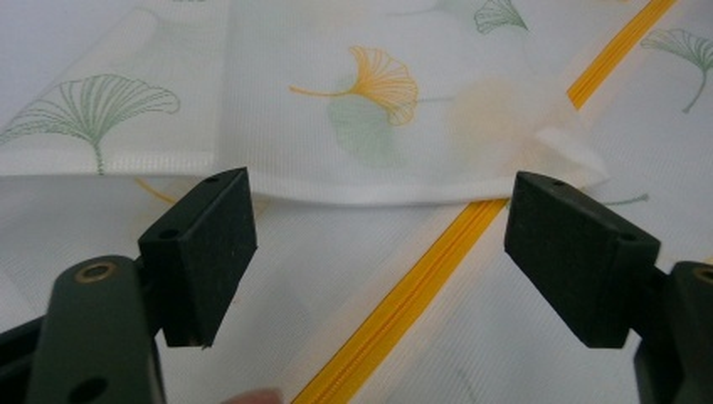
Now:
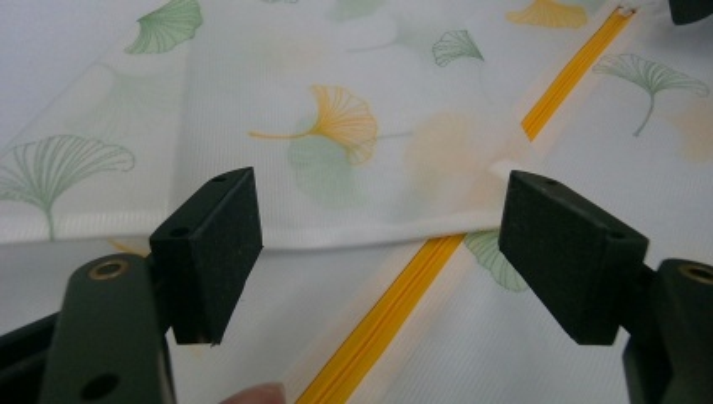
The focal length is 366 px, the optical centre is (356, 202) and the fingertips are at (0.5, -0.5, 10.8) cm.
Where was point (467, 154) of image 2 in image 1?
[510, 120]
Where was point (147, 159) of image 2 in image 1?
[191, 102]
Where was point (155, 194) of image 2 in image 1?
[201, 137]
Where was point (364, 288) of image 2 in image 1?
[399, 252]
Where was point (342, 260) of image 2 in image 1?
[381, 218]
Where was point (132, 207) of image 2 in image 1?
[178, 149]
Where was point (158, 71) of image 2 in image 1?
[200, 19]
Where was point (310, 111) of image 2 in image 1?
[350, 71]
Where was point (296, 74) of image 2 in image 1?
[336, 34]
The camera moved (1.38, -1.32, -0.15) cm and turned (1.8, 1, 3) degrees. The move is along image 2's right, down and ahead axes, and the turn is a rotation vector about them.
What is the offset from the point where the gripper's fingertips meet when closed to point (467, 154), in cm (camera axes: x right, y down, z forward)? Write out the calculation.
Match in image 1: (510, 120)
Lens distortion: small
With the camera's turn undone = (510, 120) rotated by (-1.8, -1, -3) degrees = (497, 125)
Shift in x = 497 − 467 = 30 px
Pixels from centre = 497 − 356 = 141 px
Depth = (focal length × move right − pixels from centre × move ahead) / shift = (366 × 1.38 − 141 × (-0.15)) / 30 = (505.08 − (-21.15)) / 30 = 526.23 / 30 = 17.5 cm
Right of the camera = (x − centre x) × depth / focal length = (467 − 356) × 17.5 / 366 = 5.3 cm
Down from the camera = (y − centre y) × depth / focal length = (154 − 202) × 17.5 / 366 = -2.3 cm
Offset = (right, down, depth) − fingertips = (5.3, -2.3, 17.5) − (0.5, -0.5, 10.8) = (4.8, -1.8, 6.7) cm
If I closed now, would that point be between the fingertips? no
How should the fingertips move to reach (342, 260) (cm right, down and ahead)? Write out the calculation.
Match in image 1: (381, 218)
Lens distortion: small
With the camera's turn undone = (381, 218) rotated by (-1.8, -1, -3) degrees = (376, 228)
Shift in x = 376 − 342 = 34 px
Pixels from centre = 376 − 356 = 20 px
Depth = (focal length × move right − pixels from centre × move ahead) / shift = (366 × 1.38 − 20 × (-0.15)) / 34 = (505.08 − (-3)) / 34 = 508.08 / 34 = 14.9 cm
Right of the camera = (x − centre x) × depth / focal length = (342 − 356) × 14.9 / 366 = -0.6 cm
Down from the camera = (y − centre y) × depth / focal length = (260 − 202) × 14.9 / 366 = 2.4 cm
Offset = (right, down, depth) − fingertips = (-0.6, 2.4, 14.9) − (0.5, -0.5, 10.8) = (-1.1, 2.9, 4.1) cm
If I closed now, would that point be between the fingertips? no
